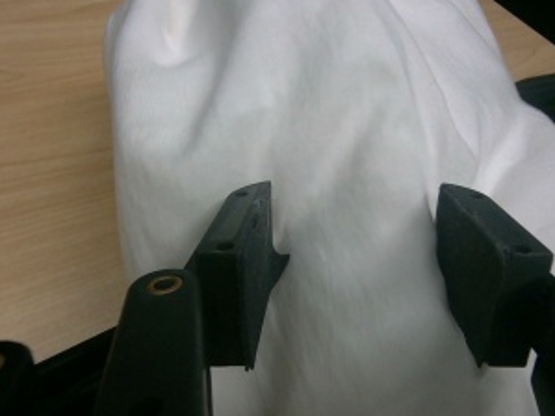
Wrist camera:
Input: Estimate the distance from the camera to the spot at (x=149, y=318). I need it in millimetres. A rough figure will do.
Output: 64 mm
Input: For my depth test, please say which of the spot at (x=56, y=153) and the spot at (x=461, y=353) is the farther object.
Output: the spot at (x=56, y=153)
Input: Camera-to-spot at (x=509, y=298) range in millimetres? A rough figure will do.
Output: 69 mm
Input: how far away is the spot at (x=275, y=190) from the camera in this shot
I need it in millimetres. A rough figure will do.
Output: 111 mm
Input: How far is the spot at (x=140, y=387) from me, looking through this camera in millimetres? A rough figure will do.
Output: 52 mm
